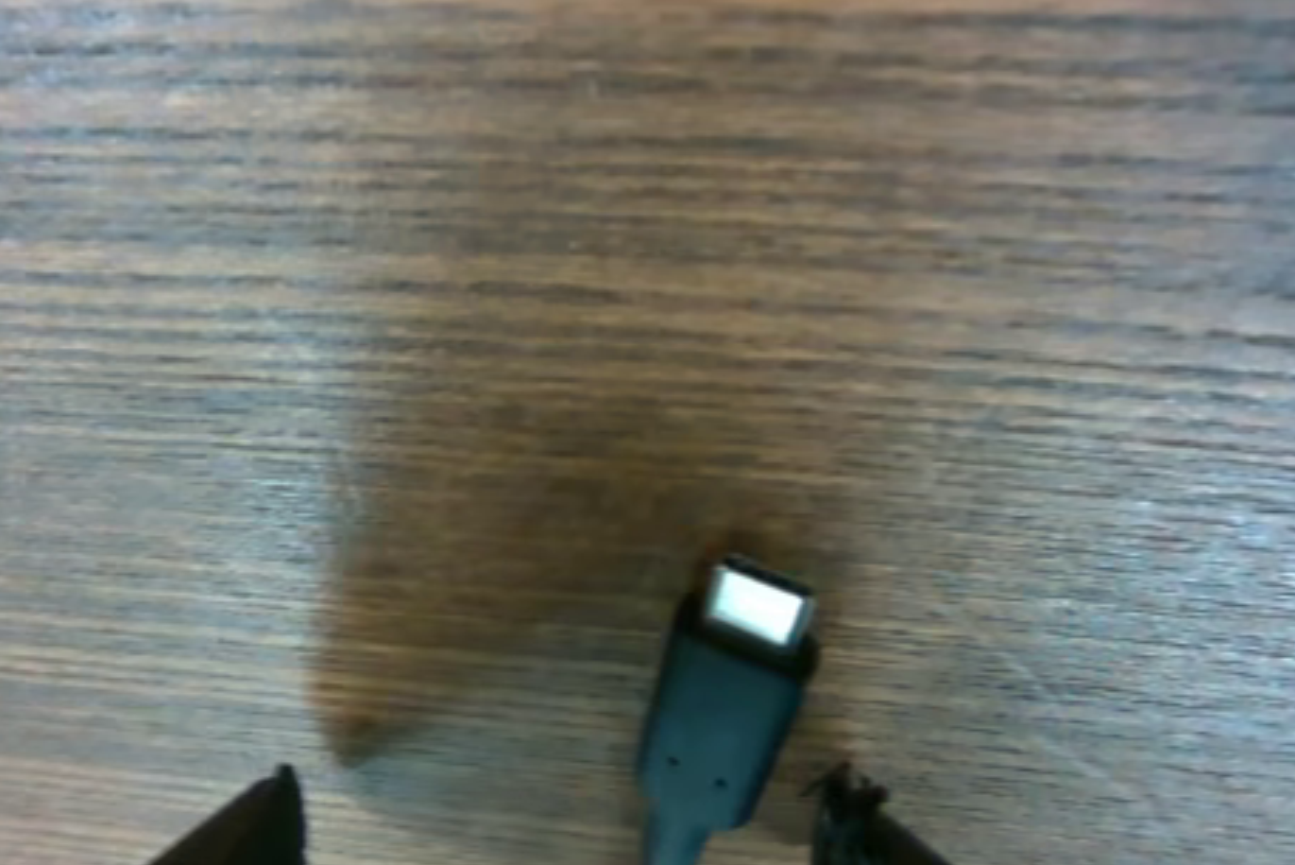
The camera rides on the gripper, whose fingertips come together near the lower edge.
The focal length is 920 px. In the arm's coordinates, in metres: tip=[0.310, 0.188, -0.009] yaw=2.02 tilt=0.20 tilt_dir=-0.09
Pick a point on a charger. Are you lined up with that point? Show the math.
Charger: pixel (743, 656)
Going straight down, the gripper lands at: (564, 783)
Offset right in the picture ~ 0.016 m
Offset up in the picture ~ 0.024 m
Picture right, in the arm's axes = (cos(yaw), sin(yaw)) = (cos(2.02), sin(2.02)) = (-0.434, 0.901)
Picture up, in the arm's axes = (-sin(yaw), cos(yaw)) = (-0.901, -0.434)
Move = offset right * picture right + offset up * picture up = 0.016 * (-0.434, 0.901) + 0.024 * (-0.901, -0.434) = (-0.029, 0.004) m
Goal = tip + move = (0.310, 0.188) + (-0.029, 0.004) = (0.281, 0.192) m
Distance to move = sqrt((-0.029)**2 + 0.004**2) = 0.029 m
Lined up (within 0.02 m)? 0.029 >= 0.02, so no
